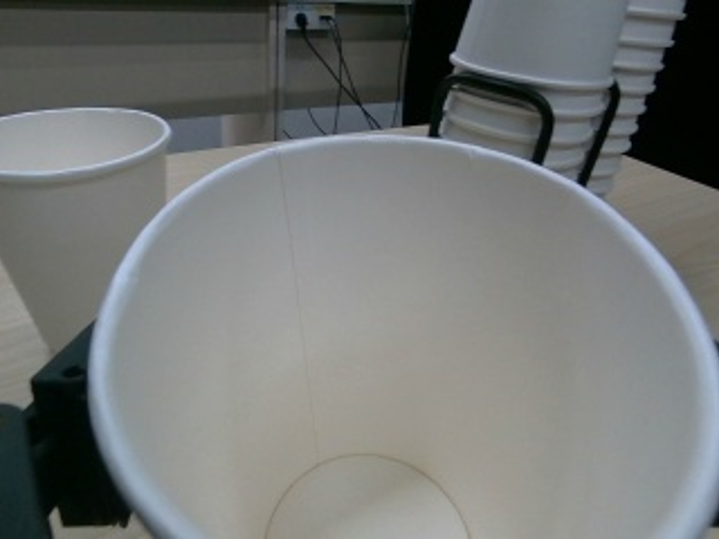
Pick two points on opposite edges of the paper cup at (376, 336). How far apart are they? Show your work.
Real size ≈ 8.1 cm
Opposite edges: (95, 336), (708, 336)
Size in pixels = 708 − 95 = 613 px
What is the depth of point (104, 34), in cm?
141.0
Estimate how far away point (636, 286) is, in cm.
7.3
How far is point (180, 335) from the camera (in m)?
0.08
